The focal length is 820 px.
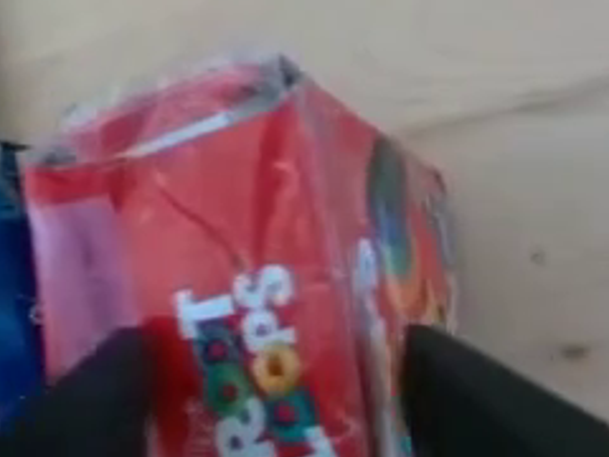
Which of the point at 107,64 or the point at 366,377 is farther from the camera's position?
the point at 107,64

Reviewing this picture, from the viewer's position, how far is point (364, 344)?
3.64 inches

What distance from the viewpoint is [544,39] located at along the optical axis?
20.2cm

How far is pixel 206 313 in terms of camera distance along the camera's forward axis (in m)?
0.092

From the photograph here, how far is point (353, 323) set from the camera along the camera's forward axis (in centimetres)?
9.1

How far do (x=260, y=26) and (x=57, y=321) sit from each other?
13.6 cm

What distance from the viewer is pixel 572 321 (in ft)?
0.660

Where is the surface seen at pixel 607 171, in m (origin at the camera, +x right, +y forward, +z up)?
(0.069, 0.199, 0.013)

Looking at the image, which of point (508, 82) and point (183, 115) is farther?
point (508, 82)

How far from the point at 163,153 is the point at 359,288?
1.07 inches

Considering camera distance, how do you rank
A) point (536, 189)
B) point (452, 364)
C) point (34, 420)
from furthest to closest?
point (536, 189) → point (452, 364) → point (34, 420)

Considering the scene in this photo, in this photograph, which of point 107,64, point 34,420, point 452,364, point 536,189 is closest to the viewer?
point 34,420

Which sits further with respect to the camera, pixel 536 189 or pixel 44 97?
pixel 44 97

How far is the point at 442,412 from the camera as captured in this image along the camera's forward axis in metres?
0.093

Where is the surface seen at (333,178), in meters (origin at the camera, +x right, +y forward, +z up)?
(0.003, 0.095, 0.006)

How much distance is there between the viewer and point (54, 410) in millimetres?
77

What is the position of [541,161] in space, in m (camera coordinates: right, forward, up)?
(0.055, 0.202, 0.016)

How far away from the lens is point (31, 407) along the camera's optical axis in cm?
7.8

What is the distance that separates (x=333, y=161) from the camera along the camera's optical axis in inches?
3.81

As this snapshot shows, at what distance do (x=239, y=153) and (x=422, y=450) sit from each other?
0.041 m

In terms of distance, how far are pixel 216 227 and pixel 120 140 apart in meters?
0.016

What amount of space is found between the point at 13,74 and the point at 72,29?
0.076 ft

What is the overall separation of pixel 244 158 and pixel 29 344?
43 millimetres
